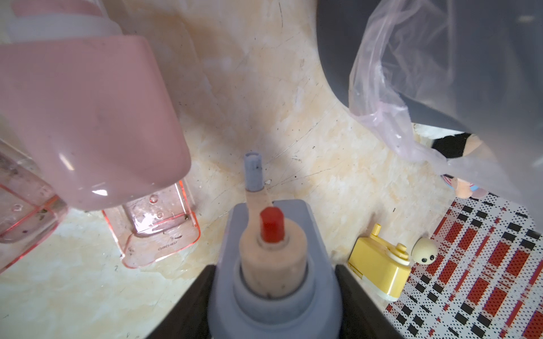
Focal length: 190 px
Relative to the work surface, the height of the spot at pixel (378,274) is 2 inches.
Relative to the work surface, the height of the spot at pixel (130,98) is 3 inches.
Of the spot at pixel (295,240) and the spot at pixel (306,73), the spot at pixel (306,73) is lower.
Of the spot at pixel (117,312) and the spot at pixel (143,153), the spot at pixel (117,312) is lower.
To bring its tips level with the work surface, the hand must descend 5 inches.
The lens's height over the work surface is 7 inches.
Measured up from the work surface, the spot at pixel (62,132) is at 3 inches.
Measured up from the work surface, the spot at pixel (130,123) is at 3 inches.
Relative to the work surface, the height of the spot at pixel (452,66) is 6 inches.
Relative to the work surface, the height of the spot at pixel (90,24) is 3 inches.
